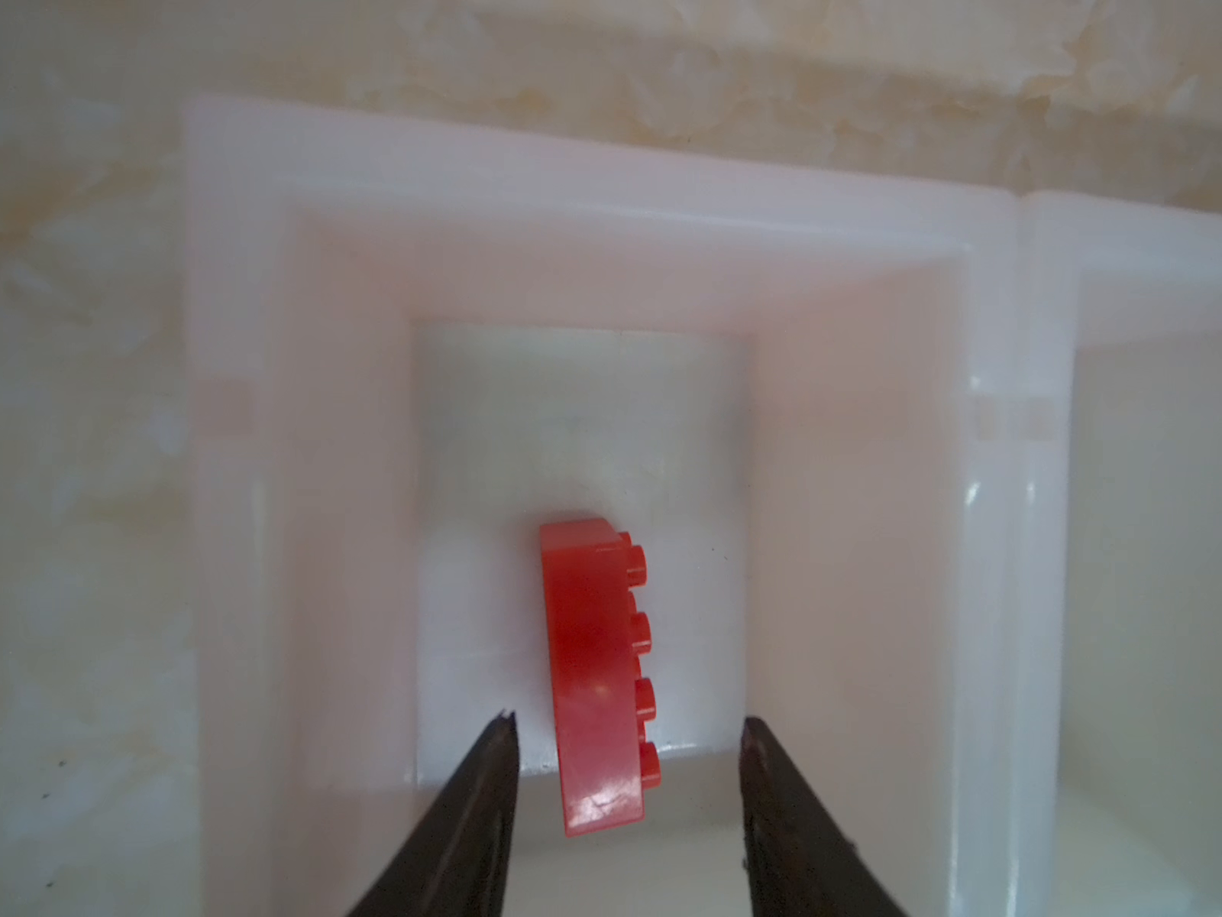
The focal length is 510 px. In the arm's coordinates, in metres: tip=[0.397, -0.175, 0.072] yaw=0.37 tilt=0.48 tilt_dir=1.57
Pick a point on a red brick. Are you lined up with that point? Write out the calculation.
Red brick: pixel (599, 675)
Going straight down, the gripper lands at: (603, 680)
Error right in the picture ≈ -0.001 m
Error up in the picture ≈ 0.001 m
Picture right, in the arm's axes = (cos(yaw), sin(yaw)) = (cos(0.37), sin(0.37)) = (0.932, 0.362)
Picture up, in the arm's axes = (-sin(yaw), cos(yaw)) = (-0.362, 0.932)
Move = error right * picture right + error up * picture up = -0.001 * (0.932, 0.362) + 0.001 * (-0.362, 0.932) = (-0.001, 0.001) m
New position = tip + move = (0.397, -0.175) + (-0.001, 0.001) = (0.396, -0.174) m
Length of the move = sqrt((-0.001)^2 + 0.001^2) = 0.001 m
Lined up (within 0.02 m)? 0.001 < 0.02, so yes
